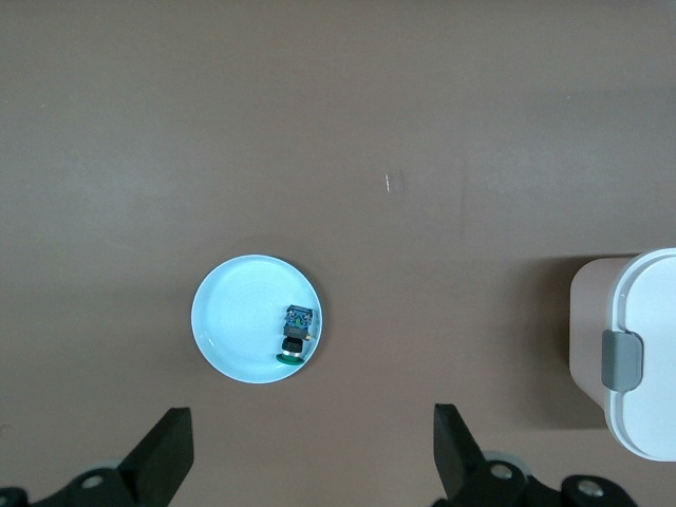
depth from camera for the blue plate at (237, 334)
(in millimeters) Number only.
591
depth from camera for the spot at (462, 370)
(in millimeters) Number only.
594
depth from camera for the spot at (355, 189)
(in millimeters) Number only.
573
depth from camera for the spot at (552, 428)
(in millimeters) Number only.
599
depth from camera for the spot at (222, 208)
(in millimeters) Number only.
579
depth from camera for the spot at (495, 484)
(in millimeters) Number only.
98
